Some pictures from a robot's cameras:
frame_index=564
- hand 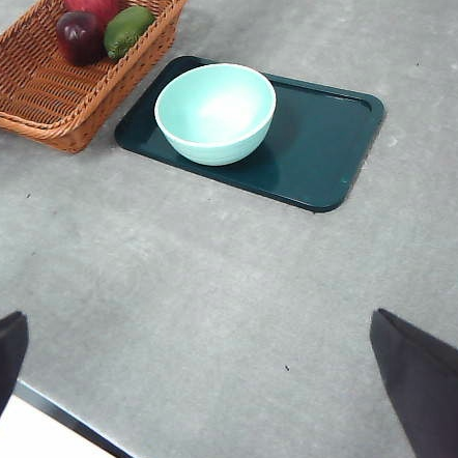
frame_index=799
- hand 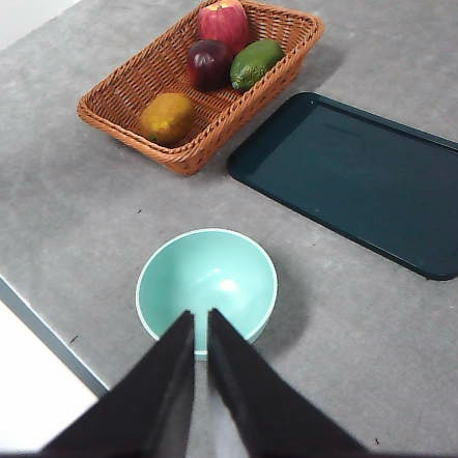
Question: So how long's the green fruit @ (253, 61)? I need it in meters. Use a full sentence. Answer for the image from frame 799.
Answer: In the real world, the longest dimension of the green fruit @ (253, 61) is about 0.078 meters.

